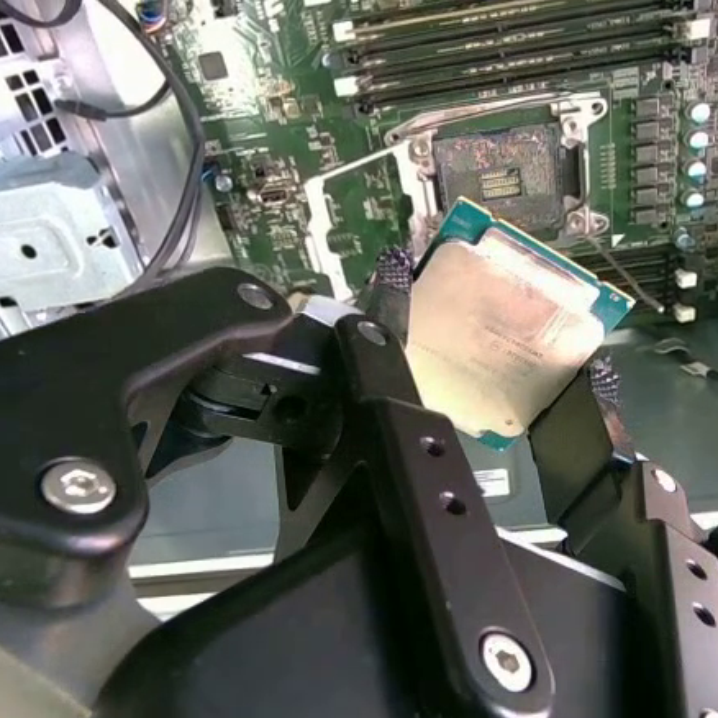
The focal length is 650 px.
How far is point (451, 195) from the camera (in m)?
0.317
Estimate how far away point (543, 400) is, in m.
0.151
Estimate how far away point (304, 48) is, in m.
0.284
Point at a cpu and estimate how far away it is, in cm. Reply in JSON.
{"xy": [512, 318], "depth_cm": 14.3}
